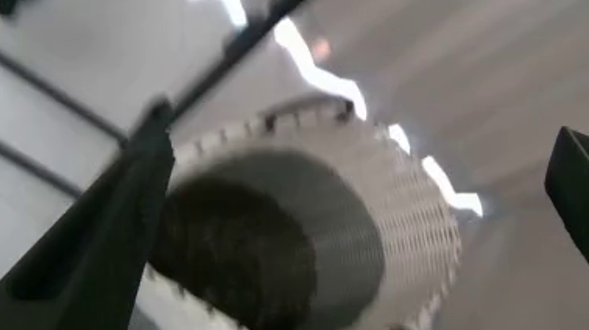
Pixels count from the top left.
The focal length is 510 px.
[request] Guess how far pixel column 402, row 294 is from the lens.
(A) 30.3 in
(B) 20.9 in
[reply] A
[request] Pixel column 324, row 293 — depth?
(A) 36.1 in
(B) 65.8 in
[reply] A
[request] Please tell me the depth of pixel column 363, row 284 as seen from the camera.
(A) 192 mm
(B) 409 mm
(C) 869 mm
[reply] C
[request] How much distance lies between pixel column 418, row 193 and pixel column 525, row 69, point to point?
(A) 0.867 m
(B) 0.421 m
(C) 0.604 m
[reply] C
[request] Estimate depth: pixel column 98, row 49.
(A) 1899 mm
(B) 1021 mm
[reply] B
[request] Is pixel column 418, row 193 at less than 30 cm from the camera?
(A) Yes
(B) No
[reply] B
